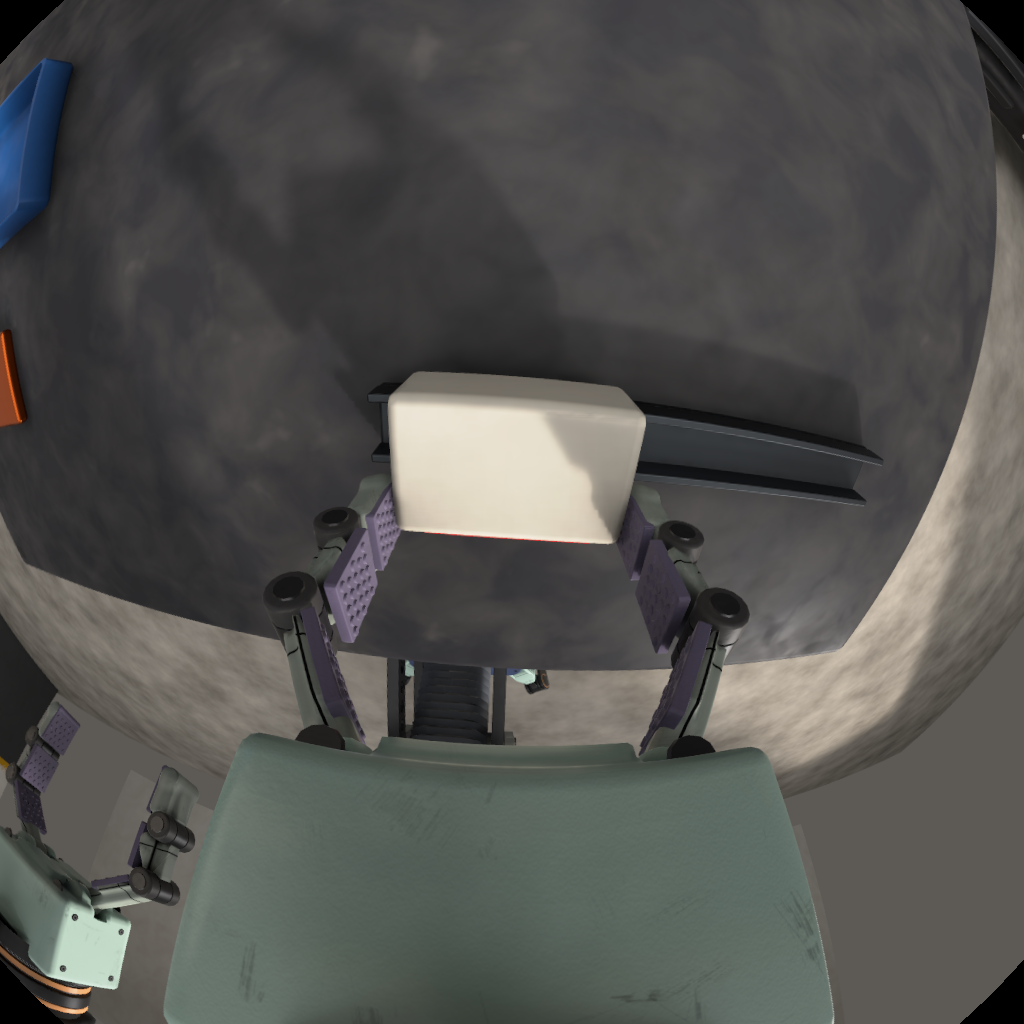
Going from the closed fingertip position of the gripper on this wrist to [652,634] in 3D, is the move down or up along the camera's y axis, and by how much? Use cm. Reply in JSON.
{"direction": "down", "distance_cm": 3.2}

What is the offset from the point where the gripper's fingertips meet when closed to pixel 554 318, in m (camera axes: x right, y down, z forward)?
(0.018, -0.081, 0.011)

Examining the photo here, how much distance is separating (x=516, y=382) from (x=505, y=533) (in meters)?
0.051

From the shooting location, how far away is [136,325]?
13.8 cm

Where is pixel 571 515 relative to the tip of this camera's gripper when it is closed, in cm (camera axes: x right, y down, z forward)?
(2.1, -0.2, -0.5)

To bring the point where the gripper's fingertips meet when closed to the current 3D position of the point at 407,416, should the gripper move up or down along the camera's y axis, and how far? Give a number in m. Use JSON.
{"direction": "up", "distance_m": 0.032}

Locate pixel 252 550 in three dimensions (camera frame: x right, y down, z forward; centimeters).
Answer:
(-15.8, 2.3, 21.5)

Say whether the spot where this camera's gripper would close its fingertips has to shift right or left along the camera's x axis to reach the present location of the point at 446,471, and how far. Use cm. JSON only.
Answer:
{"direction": "left", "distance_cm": 1.9}

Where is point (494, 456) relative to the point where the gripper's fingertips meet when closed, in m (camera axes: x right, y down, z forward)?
(-0.004, -0.020, -0.016)

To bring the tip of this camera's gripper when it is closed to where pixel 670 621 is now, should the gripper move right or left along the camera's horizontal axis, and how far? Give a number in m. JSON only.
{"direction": "right", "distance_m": 0.042}

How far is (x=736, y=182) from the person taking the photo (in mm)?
113

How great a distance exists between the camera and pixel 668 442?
0.565 feet

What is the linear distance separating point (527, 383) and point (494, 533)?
0.052 meters

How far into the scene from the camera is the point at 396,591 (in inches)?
8.99

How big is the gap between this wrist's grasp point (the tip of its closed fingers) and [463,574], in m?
0.090

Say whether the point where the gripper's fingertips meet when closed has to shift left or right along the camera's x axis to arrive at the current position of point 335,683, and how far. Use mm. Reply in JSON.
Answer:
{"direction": "left", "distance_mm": 33}

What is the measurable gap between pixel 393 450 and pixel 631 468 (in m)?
0.075

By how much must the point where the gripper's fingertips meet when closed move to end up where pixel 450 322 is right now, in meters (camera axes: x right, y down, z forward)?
(-0.024, -0.080, 0.012)

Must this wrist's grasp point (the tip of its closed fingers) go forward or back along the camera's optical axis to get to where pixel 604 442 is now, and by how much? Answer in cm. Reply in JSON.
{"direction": "back", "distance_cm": 1.9}

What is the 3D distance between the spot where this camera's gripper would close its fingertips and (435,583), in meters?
0.101
